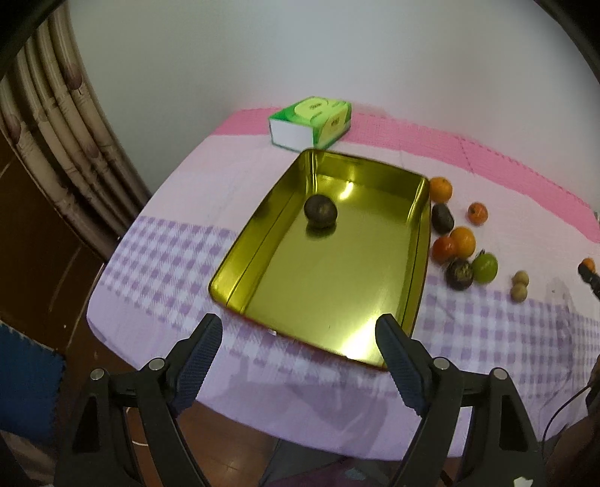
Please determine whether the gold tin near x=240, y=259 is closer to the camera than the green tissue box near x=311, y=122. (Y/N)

Y.

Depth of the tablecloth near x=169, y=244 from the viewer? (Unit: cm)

29.0 centimetres or so.

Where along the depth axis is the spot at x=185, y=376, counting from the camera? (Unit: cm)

It's roughly 6.8 centimetres from the lens.

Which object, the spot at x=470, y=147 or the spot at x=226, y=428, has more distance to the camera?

The spot at x=226, y=428 is the more distant one.

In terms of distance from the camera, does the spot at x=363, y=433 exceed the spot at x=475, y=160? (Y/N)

N.

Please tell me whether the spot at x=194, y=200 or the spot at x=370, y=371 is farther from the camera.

The farther one is the spot at x=194, y=200.

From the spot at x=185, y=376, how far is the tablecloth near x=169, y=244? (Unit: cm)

Best guess: 27.0 centimetres.

